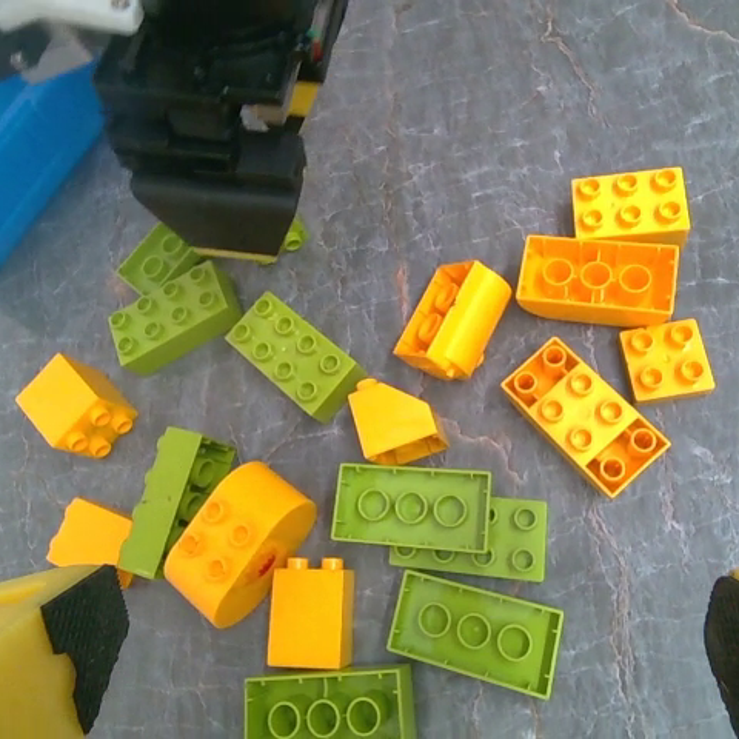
Which is closer to the gripper's fingertips, the green brick @ <493, 638> or the blue bin @ <3, 142>?
green brick
In this image, would the blue bin @ <3, 142> be right or left of the green lego @ <396, 507>?
left
To get the green brick @ <493, 638> onto the green lego @ <396, 507>, is the required image direction down or up?
up
